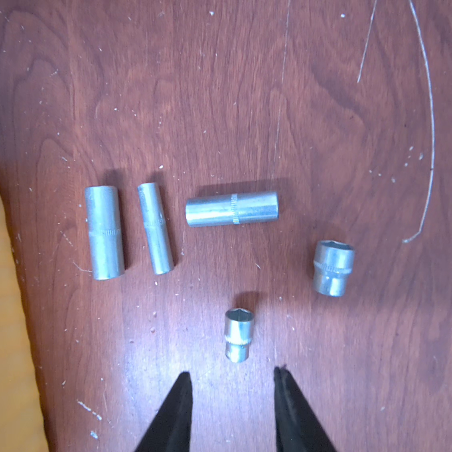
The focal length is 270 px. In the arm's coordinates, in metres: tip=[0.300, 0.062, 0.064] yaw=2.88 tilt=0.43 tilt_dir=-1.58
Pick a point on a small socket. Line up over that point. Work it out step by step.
Small socket: at (238, 335)
Where the gripper would land: (251, 338)
Error right in the picture ~ -0.007 m
Error up in the picture ~ 0.001 m
Picture right, in the arm's axes = (cos(yaw), sin(yaw)) = (cos(2.88), sin(2.88)) = (-0.966, 0.259)
Picture up, in the arm's axes = (-sin(yaw), cos(yaw)) = (-0.259, -0.966)
Move = error right * picture right + error up * picture up = -0.007 * (-0.966, 0.259) + 0.001 * (-0.259, -0.966) = (0.007, -0.003) m
New position = tip + move = (0.300, 0.062) + (0.007, -0.003) = (0.307, 0.059) m
Length of the move = sqrt(0.007**2 + (-0.003)**2) = 0.008 m
Lined up already (within 0.02 m)? 0.008 < 0.02, so yes
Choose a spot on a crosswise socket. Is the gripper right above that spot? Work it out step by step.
Crosswise socket: at (231, 208)
Where the gripper would land: (251, 338)
Error right in the picture ~ -0.010 m
Error up in the picture ~ 0.061 m
Picture right, in the arm's axes = (cos(yaw), sin(yaw)) = (cos(2.88), sin(2.88)) = (-0.966, 0.259)
Picture up, in the arm's axes = (-sin(yaw), cos(yaw)) = (-0.259, -0.966)
Move = error right * picture right + error up * picture up = -0.010 * (-0.966, 0.259) + 0.061 * (-0.259, -0.966) = (-0.006, -0.062) m
New position = tip + move = (0.300, 0.062) + (-0.006, -0.062) = (0.294, 0.000) m
Length of the move = sqrt((-0.006)**2 + (-0.062)**2) = 0.062 m
Lined up (within 0.02 m)? 0.062 >= 0.02, so no
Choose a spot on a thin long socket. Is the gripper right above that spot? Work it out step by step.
Thin long socket: at (155, 227)
Where the gripper would land: (251, 338)
Error right in the picture ~ -0.052 m
Error up in the picture ~ 0.052 m
Picture right, in the arm's axes = (cos(yaw), sin(yaw)) = (cos(2.88), sin(2.88)) = (-0.966, 0.259)
Picture up, in the arm's axes = (-sin(yaw), cos(yaw)) = (-0.259, -0.966)
Move = error right * picture right + error up * picture up = -0.052 * (-0.966, 0.259) + 0.052 * (-0.259, -0.966) = (0.037, -0.064) m
New position = tip + move = (0.300, 0.062) + (0.037, -0.064) = (0.337, -0.002) m
Length of the move = sqrt(0.037**2 + (-0.064)**2) = 0.074 m
Lined up (within 0.02 m)? 0.074 >= 0.02, so no
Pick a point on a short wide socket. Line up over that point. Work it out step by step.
Short wide socket: at (332, 267)
Where the gripper would land: (251, 338)
Error right in the picture ~ 0.039 m
Error up in the picture ~ 0.035 m
Picture right, in the arm's axes = (cos(yaw), sin(yaw)) = (cos(2.88), sin(2.88)) = (-0.966, 0.259)
Picture up, in the arm's axes = (-sin(yaw), cos(yaw)) = (-0.259, -0.966)
Move = error right * picture right + error up * picture up = 0.039 * (-0.966, 0.259) + 0.035 * (-0.259, -0.966) = (-0.047, -0.024) m
New position = tip + move = (0.300, 0.062) + (-0.047, -0.024) = (0.253, 0.038) m
Length of the move = sqrt((-0.047)**2 + (-0.024)**2) = 0.053 m
Lined up already (within 0.02 m)? 0.053 >= 0.02, so no
